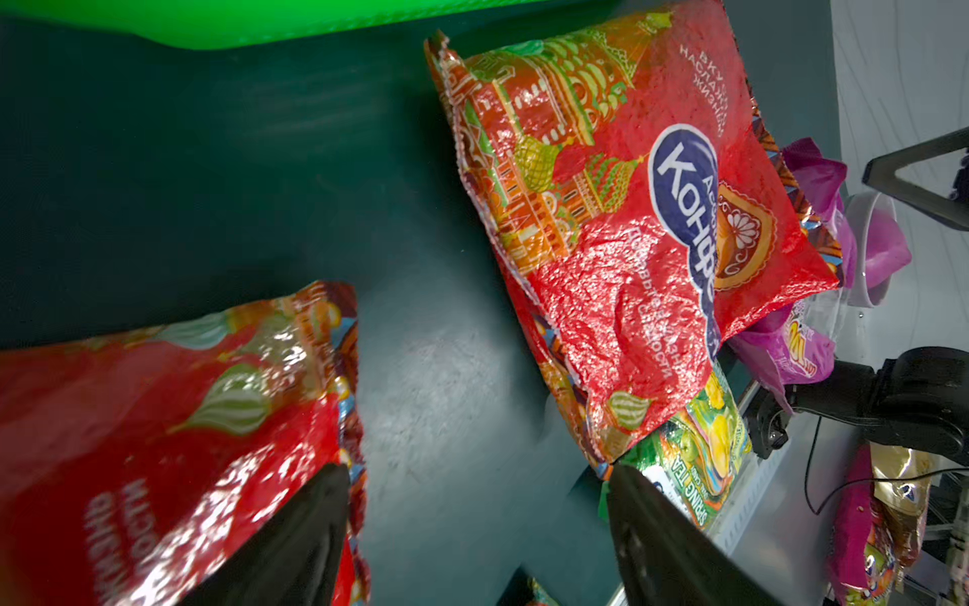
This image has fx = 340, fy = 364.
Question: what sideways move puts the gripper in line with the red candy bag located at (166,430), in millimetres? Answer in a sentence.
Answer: The lateral offset of the red candy bag located at (166,430) from the gripper fingertips is 84 mm left.

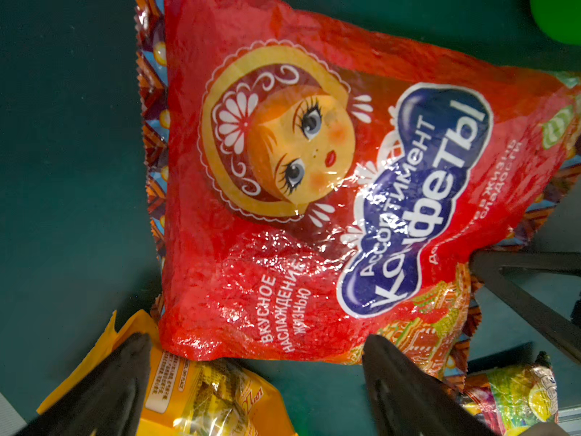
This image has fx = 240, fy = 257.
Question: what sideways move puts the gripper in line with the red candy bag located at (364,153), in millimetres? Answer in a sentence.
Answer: The lateral offset of the red candy bag located at (364,153) from the gripper fingertips is 45 mm right.

